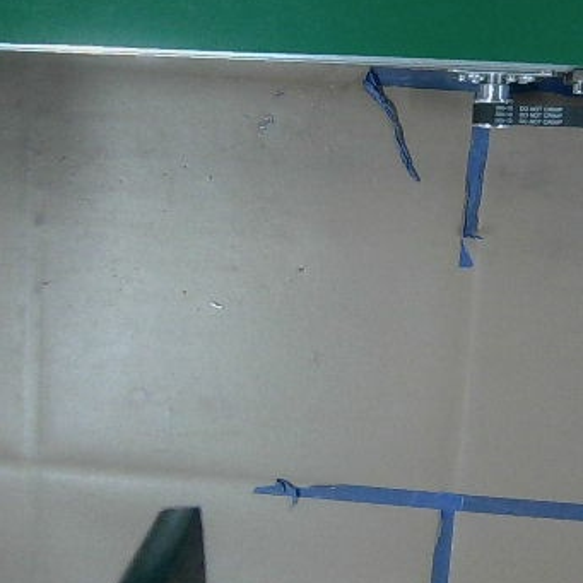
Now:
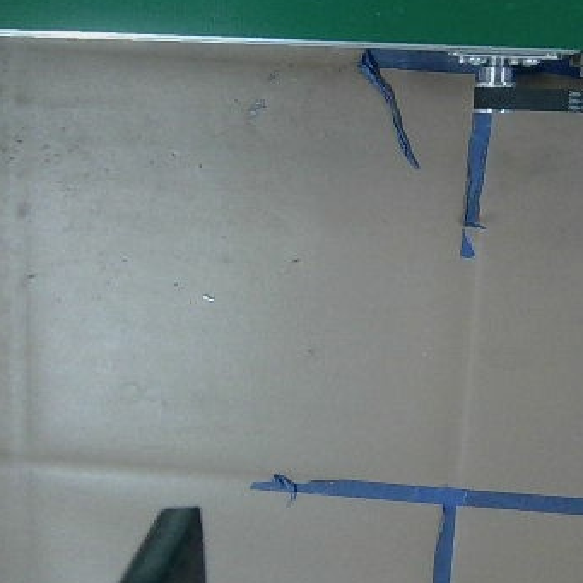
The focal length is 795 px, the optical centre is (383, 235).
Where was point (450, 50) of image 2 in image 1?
[452, 67]
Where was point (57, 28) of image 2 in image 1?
[80, 43]
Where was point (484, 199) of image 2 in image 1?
[482, 211]
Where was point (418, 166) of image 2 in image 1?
[418, 179]
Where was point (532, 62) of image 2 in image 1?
[528, 79]
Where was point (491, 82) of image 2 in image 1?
[489, 99]
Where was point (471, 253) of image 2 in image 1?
[469, 264]
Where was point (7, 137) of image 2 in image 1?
[26, 149]
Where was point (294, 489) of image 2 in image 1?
[296, 494]
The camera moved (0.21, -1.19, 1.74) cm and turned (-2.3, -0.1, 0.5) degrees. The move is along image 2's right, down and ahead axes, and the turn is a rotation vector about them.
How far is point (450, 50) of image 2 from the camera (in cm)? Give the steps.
Match in image 1: (452, 67)
Lens distortion: small
Corrected for the turn = (452, 67) rotated by (2.3, 0.1, -0.5) degrees = (452, 33)
Shift in y = 33 − 50 = -17 px
Pixels from centre = 33 − 235 = -202 px
Depth = (focal length × move down − pixels from centre × move ahead) / shift = (795 × (-1.19) − (-202) × 1.74) / (-17) = (-946.05 − (-351.48)) / (-17) = -594.57 / (-17) = 35.0 cm
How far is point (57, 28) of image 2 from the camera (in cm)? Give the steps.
Match in image 1: (80, 43)
Lens distortion: small
Corrected for the turn = (80, 43) rotated by (2.3, 0.1, -0.5) degrees = (77, 12)
Shift in x = 77 − 57 = 20 px
Pixels from centre = 77 − 383 = -306 px
Depth = (focal length × move right − pixels from centre × move ahead) / shift = (795 × 0.21 − (-306) × 1.74) / 20 = (166.95 − (-532.44)) / 20 = 699.39 / 20 = 35.0 cm
